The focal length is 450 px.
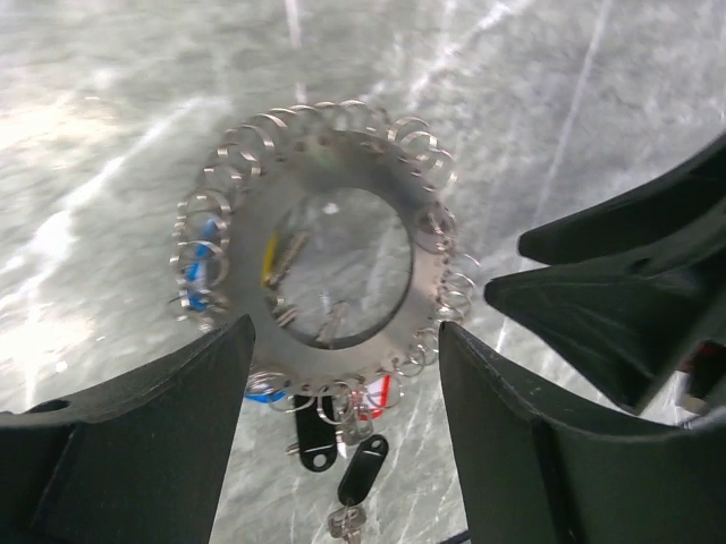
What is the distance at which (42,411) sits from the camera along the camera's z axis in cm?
7.2

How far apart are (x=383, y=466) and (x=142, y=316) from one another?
0.17m

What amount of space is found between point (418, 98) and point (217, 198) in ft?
0.38

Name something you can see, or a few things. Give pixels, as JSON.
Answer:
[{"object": "keyring", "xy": [233, 244]}]

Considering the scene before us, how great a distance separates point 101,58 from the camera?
0.571 feet

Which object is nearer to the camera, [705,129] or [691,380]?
[691,380]

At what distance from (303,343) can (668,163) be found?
30.0cm

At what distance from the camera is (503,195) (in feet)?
0.89

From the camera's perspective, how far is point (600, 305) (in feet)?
0.56

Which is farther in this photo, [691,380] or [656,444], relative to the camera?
[691,380]

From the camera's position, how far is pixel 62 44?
168 mm

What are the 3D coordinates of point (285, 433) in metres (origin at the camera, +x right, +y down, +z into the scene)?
(-0.043, 0.089, 0.249)

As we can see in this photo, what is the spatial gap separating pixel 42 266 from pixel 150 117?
77 mm

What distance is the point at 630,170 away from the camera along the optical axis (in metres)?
0.31

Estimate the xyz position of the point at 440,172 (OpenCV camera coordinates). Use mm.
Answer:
(45, -57, 250)

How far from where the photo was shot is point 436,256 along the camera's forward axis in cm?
26.2

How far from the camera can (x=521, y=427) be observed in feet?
0.24

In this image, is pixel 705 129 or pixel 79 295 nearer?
pixel 79 295
